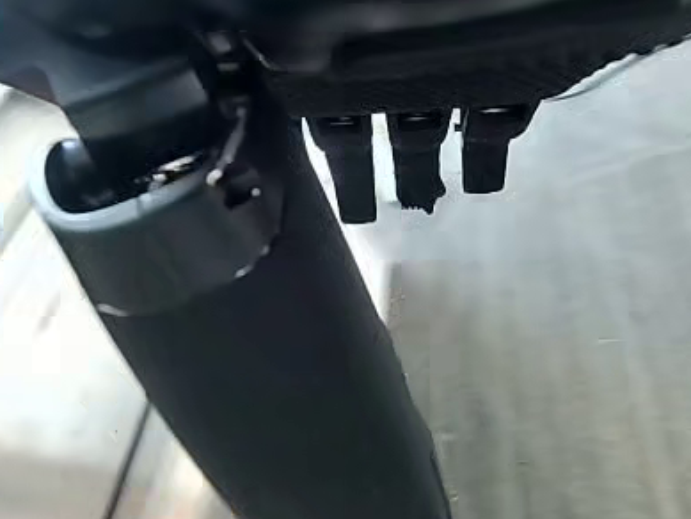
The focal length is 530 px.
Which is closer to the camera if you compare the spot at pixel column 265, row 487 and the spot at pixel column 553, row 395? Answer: the spot at pixel column 265, row 487
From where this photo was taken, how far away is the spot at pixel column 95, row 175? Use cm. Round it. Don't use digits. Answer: six centimetres
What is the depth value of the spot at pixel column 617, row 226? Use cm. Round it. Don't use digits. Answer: sixty-four centimetres
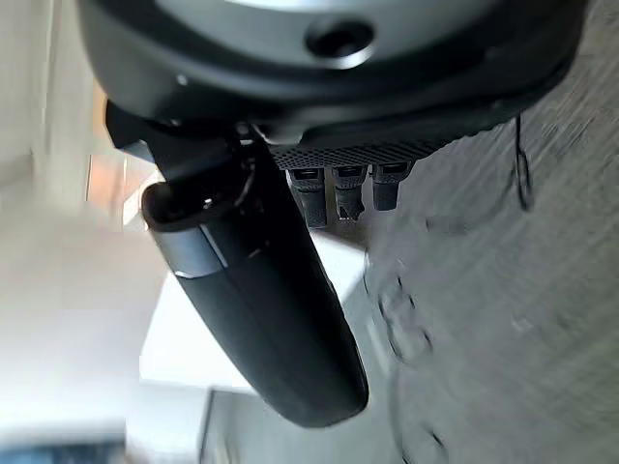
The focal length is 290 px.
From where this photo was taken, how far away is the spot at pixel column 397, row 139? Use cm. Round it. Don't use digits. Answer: seven centimetres
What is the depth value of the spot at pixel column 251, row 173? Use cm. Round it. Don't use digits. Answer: six centimetres
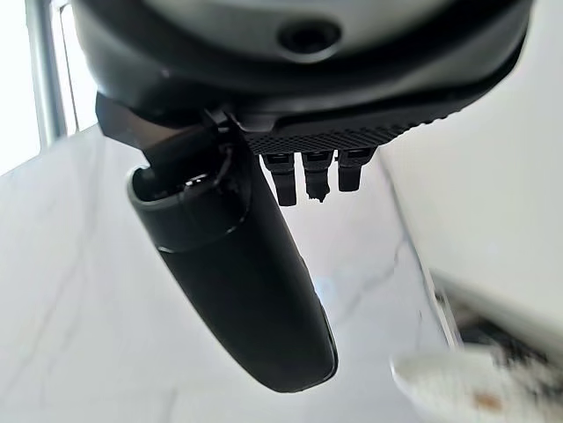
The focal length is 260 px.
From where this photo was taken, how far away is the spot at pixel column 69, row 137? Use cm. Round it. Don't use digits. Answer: eighty centimetres
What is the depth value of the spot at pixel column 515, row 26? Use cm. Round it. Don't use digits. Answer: four centimetres
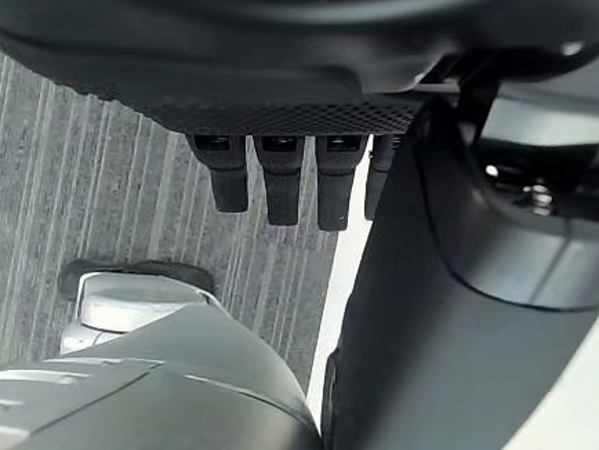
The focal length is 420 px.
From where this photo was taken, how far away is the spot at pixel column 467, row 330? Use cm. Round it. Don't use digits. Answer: six centimetres
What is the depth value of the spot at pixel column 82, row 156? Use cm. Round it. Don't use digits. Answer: fifty-one centimetres
